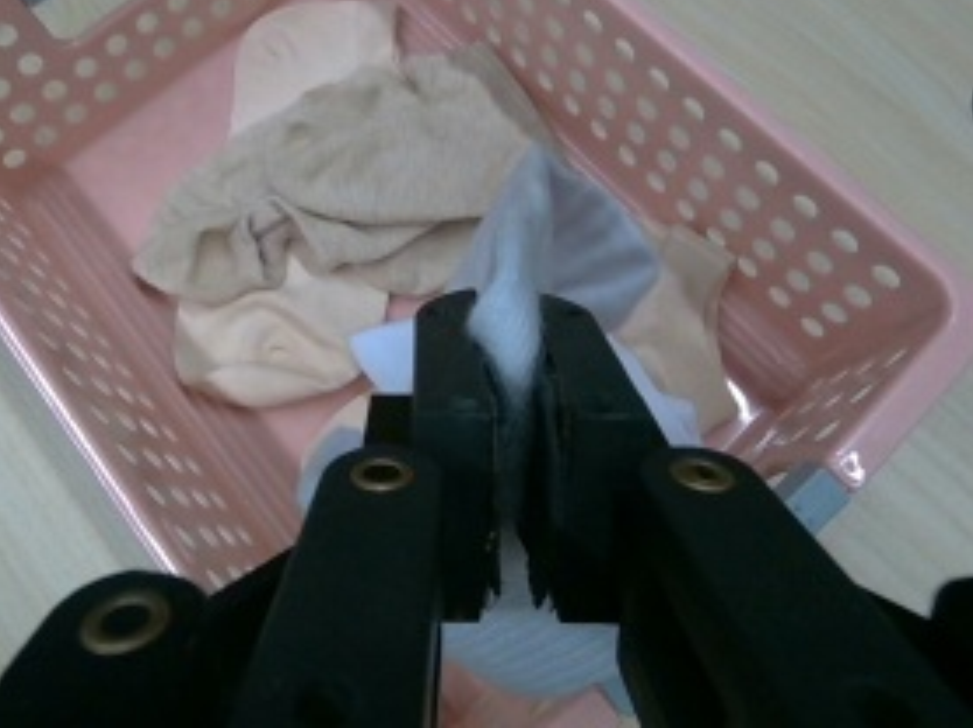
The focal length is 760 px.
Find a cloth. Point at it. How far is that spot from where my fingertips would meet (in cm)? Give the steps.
Where the fingertips would meet: pixel (489, 351), depth: about 11.2 cm
Cloth: pixel (355, 183), depth: about 28.6 cm
Forward = object depth - fingertip depth = 28.6 - 11.2 = 17.4 cm
Right of the fingertips: about -3.7 cm
Down from the fingertips: about -5.3 cm
Total distance = sqrt(forward^2 + right^2 + down^2) = sqrt(17.4^2 + (-3.7)^2 + (-5.3)^2) = 18.6 cm
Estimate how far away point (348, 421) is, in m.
0.27
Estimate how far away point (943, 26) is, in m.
0.32
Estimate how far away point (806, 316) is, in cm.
25.9
